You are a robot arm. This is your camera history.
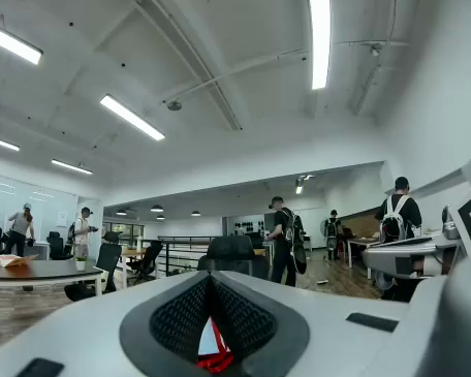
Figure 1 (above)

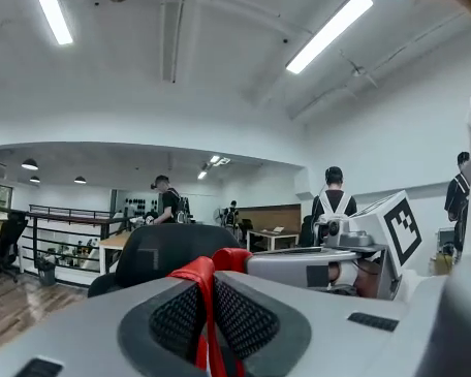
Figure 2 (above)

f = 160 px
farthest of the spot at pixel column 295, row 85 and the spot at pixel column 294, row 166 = the spot at pixel column 294, row 166
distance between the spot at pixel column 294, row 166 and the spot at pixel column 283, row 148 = 0.48 m
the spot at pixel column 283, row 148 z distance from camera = 3.04 m
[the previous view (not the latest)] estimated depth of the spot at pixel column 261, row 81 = 2.41 m
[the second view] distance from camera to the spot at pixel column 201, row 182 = 5.39 m
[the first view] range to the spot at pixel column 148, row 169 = 4.29 m
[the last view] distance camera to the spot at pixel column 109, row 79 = 1.93 m
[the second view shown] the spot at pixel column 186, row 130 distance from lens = 2.34 m
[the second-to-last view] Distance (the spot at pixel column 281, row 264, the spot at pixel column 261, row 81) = 3.08 m
